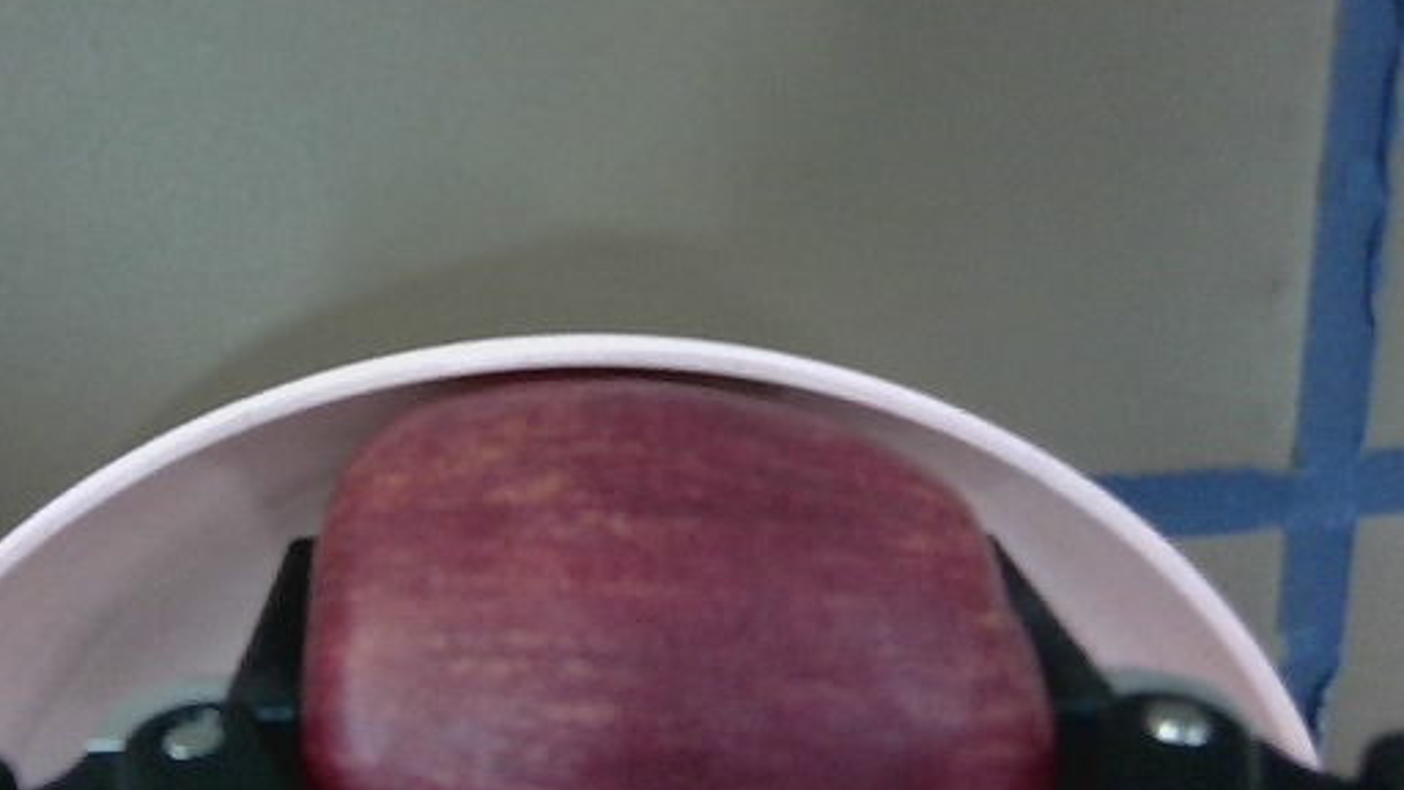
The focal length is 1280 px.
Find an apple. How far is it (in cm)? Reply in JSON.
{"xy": [670, 670], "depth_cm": 11.1}
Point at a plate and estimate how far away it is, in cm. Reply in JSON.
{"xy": [116, 607], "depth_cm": 15.7}
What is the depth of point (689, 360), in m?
0.145
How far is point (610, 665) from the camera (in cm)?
11.1
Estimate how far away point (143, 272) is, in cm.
16.2
